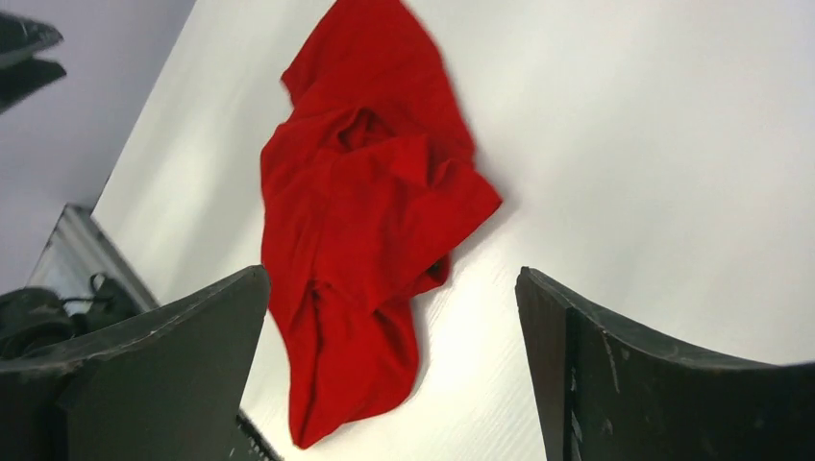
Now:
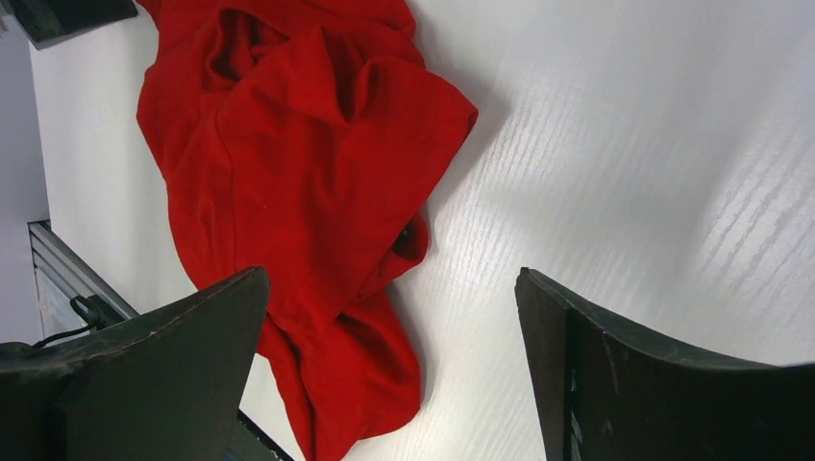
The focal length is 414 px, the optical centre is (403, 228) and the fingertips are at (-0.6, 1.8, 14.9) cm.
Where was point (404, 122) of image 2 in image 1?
[459, 197]
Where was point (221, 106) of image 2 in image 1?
[338, 159]
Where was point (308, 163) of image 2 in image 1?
[388, 207]
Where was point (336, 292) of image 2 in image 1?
[387, 289]
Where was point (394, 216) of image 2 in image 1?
[434, 251]
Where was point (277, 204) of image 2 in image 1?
[360, 226]
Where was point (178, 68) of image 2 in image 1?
[306, 130]
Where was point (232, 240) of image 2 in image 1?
[315, 243]
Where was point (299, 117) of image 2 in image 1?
[391, 179]
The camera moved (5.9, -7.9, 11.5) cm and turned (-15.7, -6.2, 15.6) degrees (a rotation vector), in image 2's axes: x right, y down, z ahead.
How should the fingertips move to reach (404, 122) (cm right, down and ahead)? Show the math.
Same point in image 1: (459, 197)
Lens distortion: small
With the camera's turn undone = (459, 197) rotated by (15.7, 6.2, -15.6) degrees = (483, 55)
Disparity in x = 483 − 404 = 79 px
Pixels from centre = 483 − 403 = 80 px
Depth = (focal length × move right − pixels from centre × move ahead) / disparity = (414 × 5.9 − 80 × 11.5) / 79 = (2442.6 − 920) / 79 = 1522.6 / 79 = 19.3 cm
Right of the camera = (x − centre x) × depth / focal length = (404 − 403) × 19.3 / 414 = 0.0 cm
Down from the camera = (y − centre y) × depth / focal length = (122 − 228) × 19.3 / 414 = -4.9 cm
From the fingertips = (right, down, depth) − fingertips = (0.0, -4.9, 19.3) − (-0.6, 1.8, 14.9) = (0.6, -6.7, 4.4) cm
If I closed now, would that point be between the fingertips? no
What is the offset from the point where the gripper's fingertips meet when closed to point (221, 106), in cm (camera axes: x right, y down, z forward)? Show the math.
Same point in image 1: (338, 159)
Lens distortion: small
With the camera's turn undone = (338, 159) rotated by (15.7, 6.2, -15.6) degrees = (346, 53)
Disparity in x = 346 − 221 = 125 px
Pixels from centre = 346 − 403 = -57 px
Depth = (focal length × move right − pixels from centre × move ahead) / disparity = (414 × 5.9 − (-57) × 11.5) / 125 = (2442.6 − (-655.5)) / 125 = 3098.1 / 125 = 24.8 cm
Right of the camera = (x − centre x) × depth / focal length = (221 − 403) × 24.8 / 414 = -10.9 cm
Down from the camera = (y − centre y) × depth / focal length = (106 − 228) × 24.8 / 414 = -7.3 cm
From the fingertips = (right, down, depth) − fingertips = (-10.9, -7.3, 24.8) − (-0.6, 1.8, 14.9) = (-10.3, -9.1, 9.9) cm
If I closed now, would that point be between the fingertips? no
